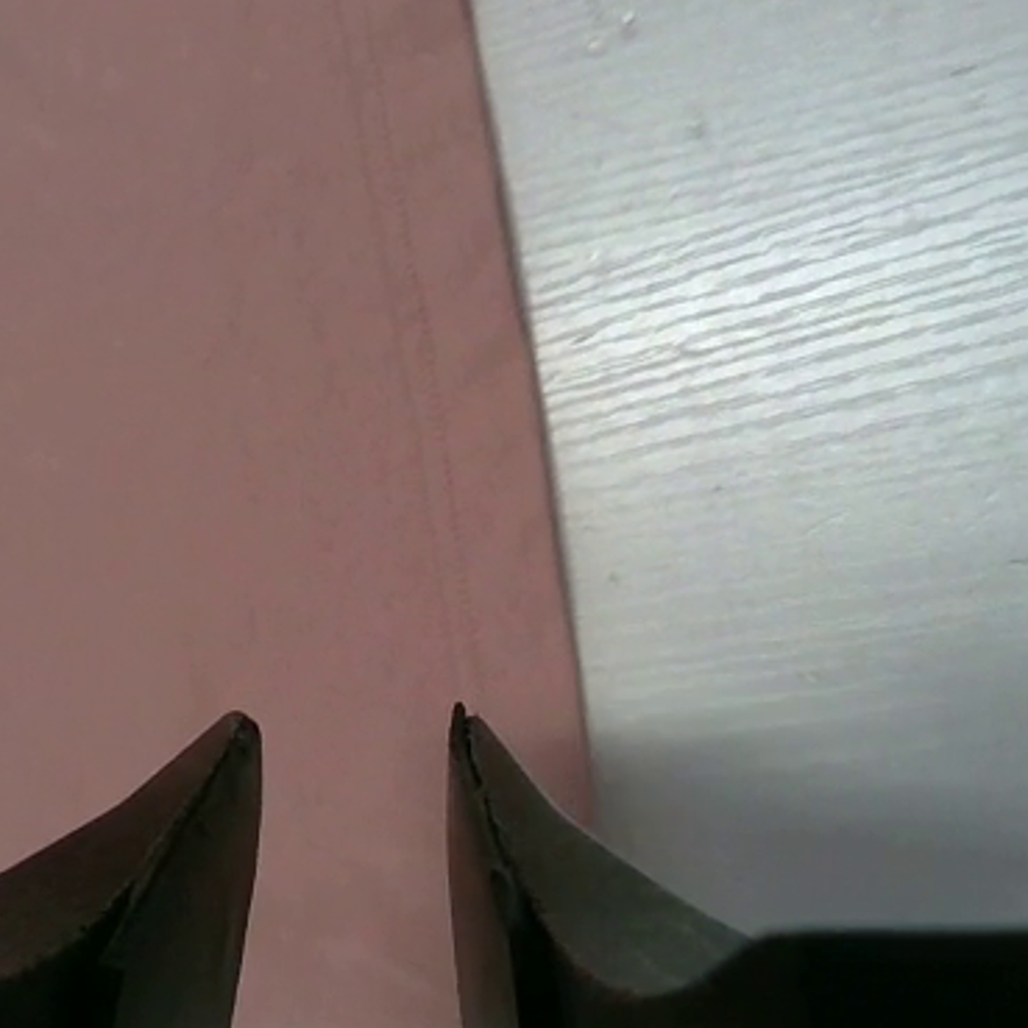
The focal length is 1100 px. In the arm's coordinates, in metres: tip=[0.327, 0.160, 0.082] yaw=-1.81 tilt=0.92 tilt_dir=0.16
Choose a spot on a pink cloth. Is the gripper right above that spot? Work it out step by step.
Pink cloth: at (23, 388)
Where the gripper would land: (527, 686)
Offset right in the image ~ -0.126 m
Offset up in the image ~ 0.063 m
Image right, in the arm's axes = (cos(yaw), sin(yaw)) = (cos(-1.81), sin(-1.81)) = (-0.237, -0.972)
Image up, in the arm's axes = (-sin(yaw), cos(yaw)) = (0.972, -0.237)
Move = offset right * image right + offset up * image up = -0.126 * (-0.237, -0.972) + 0.063 * (0.972, -0.237) = (0.091, 0.108) m
Goal = tip + move = (0.327, 0.160) + (0.091, 0.108) = (0.418, 0.268) m
Length of the move = sqrt(0.091**2 + 0.108**2) = 0.141 m
Lined up (within 0.02 m)? 0.141 >= 0.02, so no
